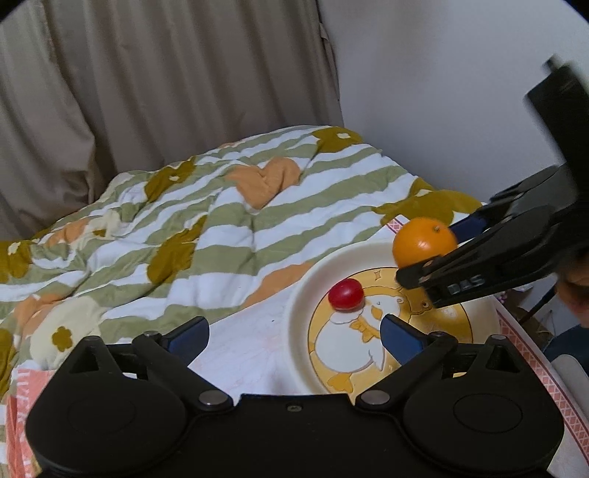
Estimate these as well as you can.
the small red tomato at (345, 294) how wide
0.035 metres
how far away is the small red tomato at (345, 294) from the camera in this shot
0.257 metres
